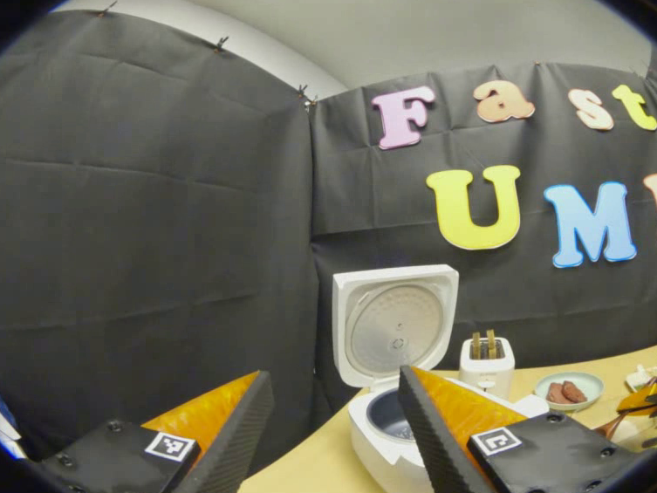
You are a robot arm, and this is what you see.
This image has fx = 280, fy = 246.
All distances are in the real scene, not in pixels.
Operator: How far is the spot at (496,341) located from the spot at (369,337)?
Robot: 44.1 centimeters
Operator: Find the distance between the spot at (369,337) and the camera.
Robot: 50.5 centimeters
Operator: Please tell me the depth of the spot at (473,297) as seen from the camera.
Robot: 87.7 centimeters
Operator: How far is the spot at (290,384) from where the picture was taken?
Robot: 101.8 centimeters
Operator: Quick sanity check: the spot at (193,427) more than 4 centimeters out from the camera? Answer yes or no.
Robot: yes
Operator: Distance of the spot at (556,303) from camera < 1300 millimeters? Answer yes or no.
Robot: yes
